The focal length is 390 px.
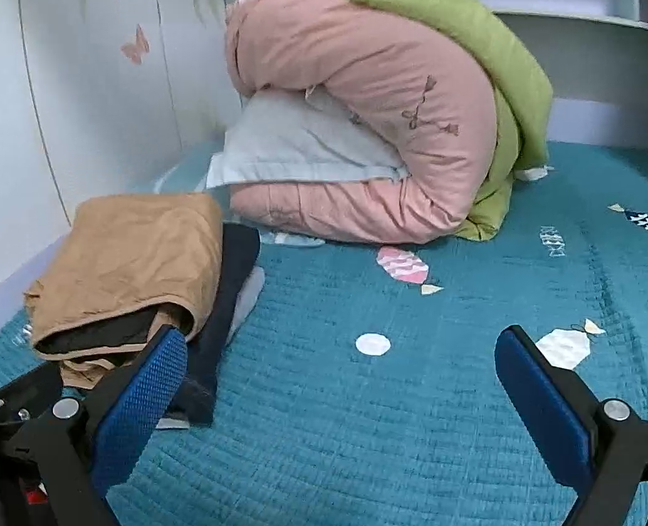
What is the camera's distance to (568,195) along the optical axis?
2.346ft

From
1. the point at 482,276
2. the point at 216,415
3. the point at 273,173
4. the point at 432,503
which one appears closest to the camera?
the point at 432,503

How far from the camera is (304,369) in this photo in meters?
0.452

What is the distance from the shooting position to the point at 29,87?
20.64 inches

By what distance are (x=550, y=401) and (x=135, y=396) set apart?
98mm

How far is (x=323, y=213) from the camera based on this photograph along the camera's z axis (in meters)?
0.636

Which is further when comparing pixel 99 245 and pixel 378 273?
pixel 378 273

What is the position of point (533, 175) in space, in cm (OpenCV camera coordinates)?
(50.1, -20.1, 81.3)

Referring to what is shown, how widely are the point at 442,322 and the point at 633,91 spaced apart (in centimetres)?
100.6

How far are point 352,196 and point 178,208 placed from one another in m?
0.275

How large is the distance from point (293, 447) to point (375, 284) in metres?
0.279

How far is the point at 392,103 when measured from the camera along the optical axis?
54.3 centimetres

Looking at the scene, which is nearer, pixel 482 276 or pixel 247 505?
pixel 247 505

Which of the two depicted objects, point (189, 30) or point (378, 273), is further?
point (189, 30)

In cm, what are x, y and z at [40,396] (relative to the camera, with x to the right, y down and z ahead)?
(-11.7, 5.9, 12.2)

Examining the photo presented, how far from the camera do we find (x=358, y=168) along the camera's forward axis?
0.616 metres

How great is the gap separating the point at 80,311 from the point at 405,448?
1.191ft

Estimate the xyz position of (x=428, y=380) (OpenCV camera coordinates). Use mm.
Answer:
(117, 134, 414)

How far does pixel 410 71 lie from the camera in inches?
20.29

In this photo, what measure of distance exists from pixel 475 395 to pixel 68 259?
53.2cm

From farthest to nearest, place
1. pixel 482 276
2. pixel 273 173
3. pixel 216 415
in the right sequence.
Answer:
pixel 273 173, pixel 482 276, pixel 216 415

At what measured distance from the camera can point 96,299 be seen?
0.361m

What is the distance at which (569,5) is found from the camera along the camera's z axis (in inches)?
28.29
